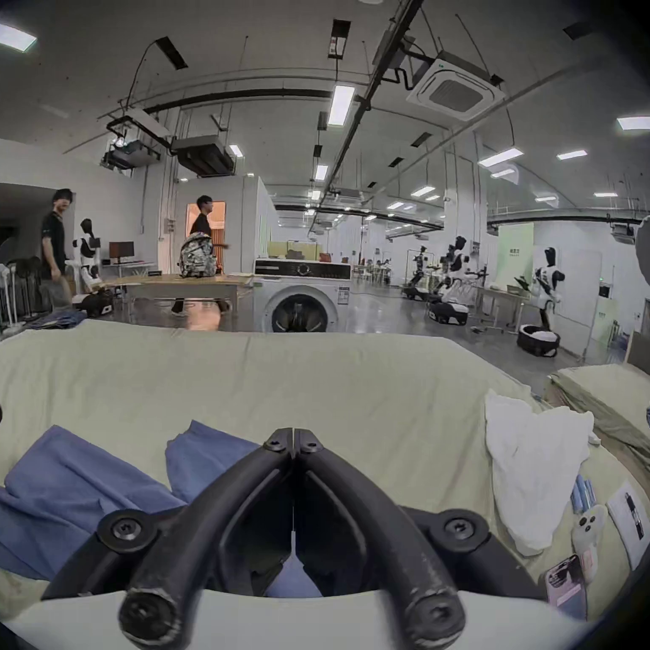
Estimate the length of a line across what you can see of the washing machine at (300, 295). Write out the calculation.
Physical size ~ 58.3 cm
Endpoints: (253, 294), (349, 297)
Size in pixels = sqrt((349 - 253)**2 + (297 - 294)**2) = 96 px
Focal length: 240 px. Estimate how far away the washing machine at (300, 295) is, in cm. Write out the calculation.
Depth = focal length * physical size / size in pixels = 240 * 58.3 / 96 = 145.8 cm
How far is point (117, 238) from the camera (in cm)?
456.5
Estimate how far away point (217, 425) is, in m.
0.396
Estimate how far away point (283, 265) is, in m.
1.384
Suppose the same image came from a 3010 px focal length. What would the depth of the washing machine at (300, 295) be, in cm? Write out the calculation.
Depth = focal length * physical size / size in pixels = 3010 * 58.3 / 96 = 1827.9 cm
